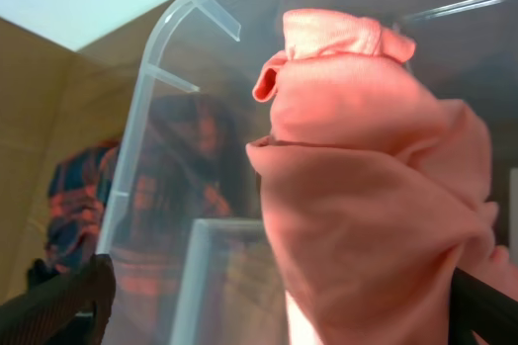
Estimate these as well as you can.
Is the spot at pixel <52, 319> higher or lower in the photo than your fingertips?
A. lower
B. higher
A
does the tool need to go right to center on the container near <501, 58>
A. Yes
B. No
A
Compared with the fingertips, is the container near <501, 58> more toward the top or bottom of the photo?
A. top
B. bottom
A
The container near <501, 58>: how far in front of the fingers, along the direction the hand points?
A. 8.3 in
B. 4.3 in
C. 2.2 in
B
